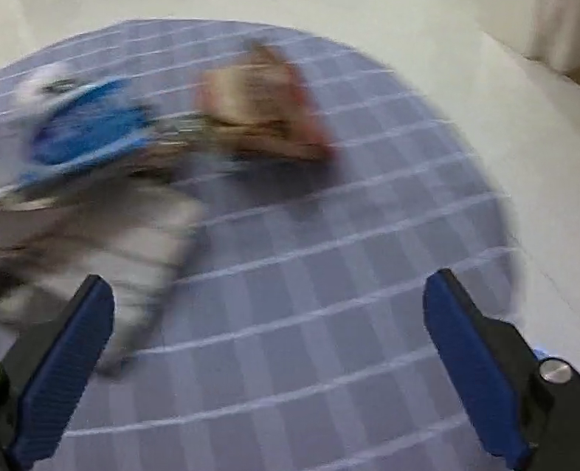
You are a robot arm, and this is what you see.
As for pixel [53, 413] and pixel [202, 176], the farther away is pixel [202, 176].
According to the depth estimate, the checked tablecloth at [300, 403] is 7.9 inches from the camera.
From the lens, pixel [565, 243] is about 41.2 inches away.
